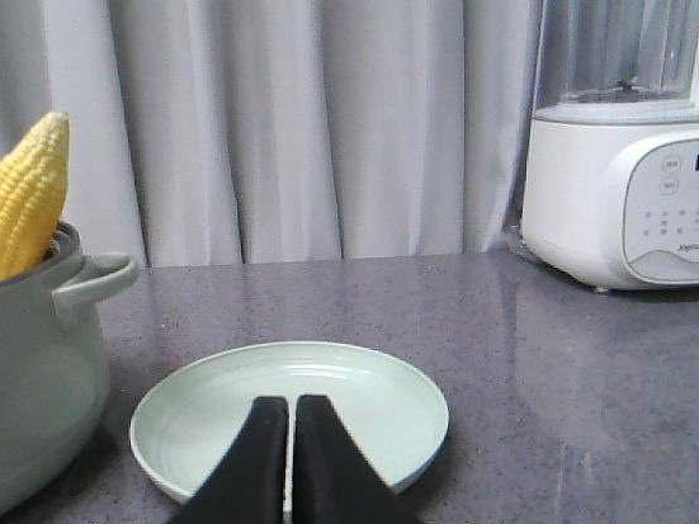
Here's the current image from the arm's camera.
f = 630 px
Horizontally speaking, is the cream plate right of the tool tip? No
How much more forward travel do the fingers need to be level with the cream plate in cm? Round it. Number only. 26
